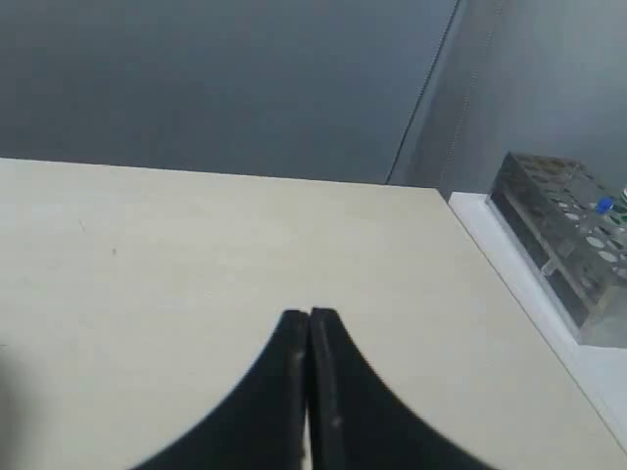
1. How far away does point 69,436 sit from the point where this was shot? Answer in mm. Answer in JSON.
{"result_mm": 340}
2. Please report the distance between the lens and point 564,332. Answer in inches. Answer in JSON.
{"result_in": 20}
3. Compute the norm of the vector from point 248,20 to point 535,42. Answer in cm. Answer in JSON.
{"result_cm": 43}
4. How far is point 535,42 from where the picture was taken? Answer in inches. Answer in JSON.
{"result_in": 29}
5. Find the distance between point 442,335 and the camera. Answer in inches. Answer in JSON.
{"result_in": 19}
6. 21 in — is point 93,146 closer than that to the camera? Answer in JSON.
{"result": false}
